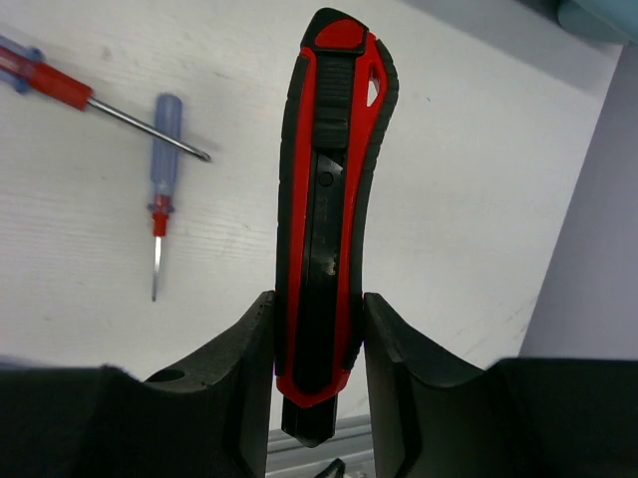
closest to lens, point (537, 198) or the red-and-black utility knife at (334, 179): the red-and-black utility knife at (334, 179)
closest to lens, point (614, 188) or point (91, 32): point (91, 32)
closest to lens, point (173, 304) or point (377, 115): point (377, 115)
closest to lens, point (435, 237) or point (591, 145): point (435, 237)
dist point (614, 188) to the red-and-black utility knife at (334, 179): 44.7 cm
